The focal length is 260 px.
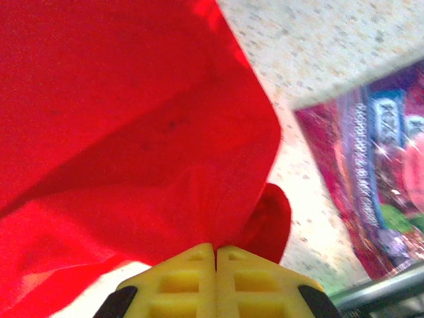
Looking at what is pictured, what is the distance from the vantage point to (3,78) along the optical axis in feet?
0.617

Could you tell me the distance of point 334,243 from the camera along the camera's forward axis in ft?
0.625

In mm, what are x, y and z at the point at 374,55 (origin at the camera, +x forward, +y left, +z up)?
(162, -102, 67)

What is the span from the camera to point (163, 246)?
0.608ft

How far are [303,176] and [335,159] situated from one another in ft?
0.093

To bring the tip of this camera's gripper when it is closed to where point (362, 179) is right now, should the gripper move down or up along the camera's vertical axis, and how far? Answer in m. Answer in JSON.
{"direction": "up", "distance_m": 0.024}

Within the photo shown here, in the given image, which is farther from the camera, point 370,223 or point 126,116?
point 126,116

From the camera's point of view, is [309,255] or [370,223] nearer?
[370,223]

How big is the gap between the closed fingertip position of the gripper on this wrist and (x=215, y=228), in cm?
2.0

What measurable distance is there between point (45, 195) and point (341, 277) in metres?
0.237

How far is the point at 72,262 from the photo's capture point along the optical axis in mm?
203

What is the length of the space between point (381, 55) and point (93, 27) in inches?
7.47

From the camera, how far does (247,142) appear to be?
17.9 cm

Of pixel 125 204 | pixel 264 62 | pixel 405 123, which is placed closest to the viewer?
pixel 405 123

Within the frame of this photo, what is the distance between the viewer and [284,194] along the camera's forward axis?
185mm

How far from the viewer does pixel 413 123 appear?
0.141 metres

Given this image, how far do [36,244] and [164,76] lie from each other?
6.56 inches

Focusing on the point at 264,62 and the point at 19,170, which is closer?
the point at 264,62

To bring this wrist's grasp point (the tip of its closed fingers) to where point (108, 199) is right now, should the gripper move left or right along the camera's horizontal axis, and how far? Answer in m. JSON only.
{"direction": "left", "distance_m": 0.078}

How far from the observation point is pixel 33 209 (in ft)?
0.656

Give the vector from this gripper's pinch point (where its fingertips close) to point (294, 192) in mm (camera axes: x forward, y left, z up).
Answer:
(93, -57, 13)

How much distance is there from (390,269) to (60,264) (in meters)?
0.242

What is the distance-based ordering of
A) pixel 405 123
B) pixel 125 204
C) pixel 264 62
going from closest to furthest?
pixel 405 123, pixel 264 62, pixel 125 204

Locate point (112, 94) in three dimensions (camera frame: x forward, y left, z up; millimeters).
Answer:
(183, 71, 48)

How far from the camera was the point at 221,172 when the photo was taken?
0.167 metres

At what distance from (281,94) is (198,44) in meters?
0.064

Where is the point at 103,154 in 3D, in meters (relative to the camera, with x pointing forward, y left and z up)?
(0.192, 0.081, 0.006)
